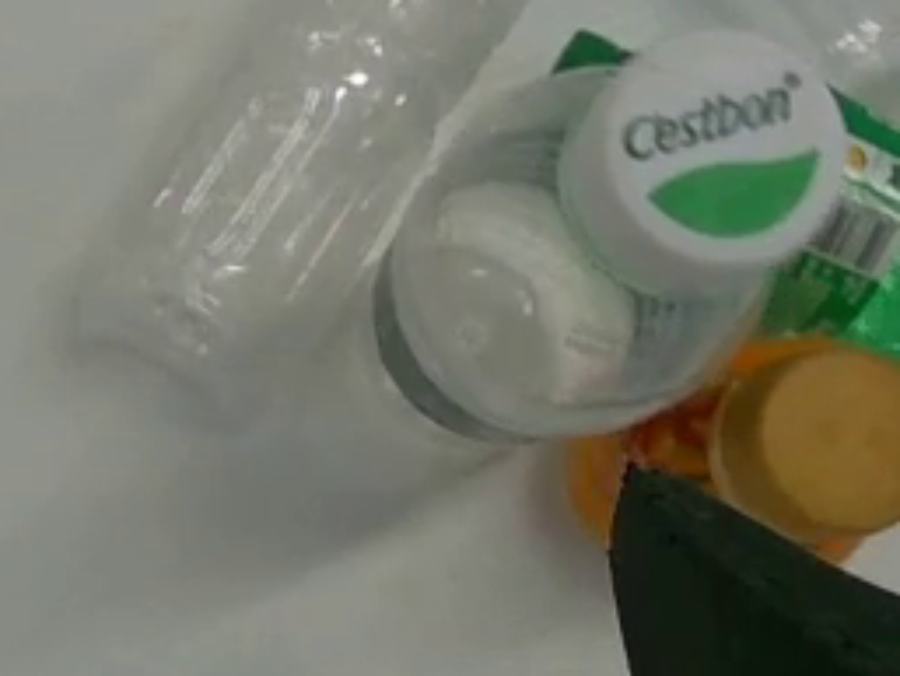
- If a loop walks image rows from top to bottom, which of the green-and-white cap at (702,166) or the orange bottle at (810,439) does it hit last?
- the orange bottle
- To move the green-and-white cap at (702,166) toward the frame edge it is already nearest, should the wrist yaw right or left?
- left
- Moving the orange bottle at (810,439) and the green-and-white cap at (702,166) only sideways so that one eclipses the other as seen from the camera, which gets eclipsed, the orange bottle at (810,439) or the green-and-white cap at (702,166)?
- the orange bottle
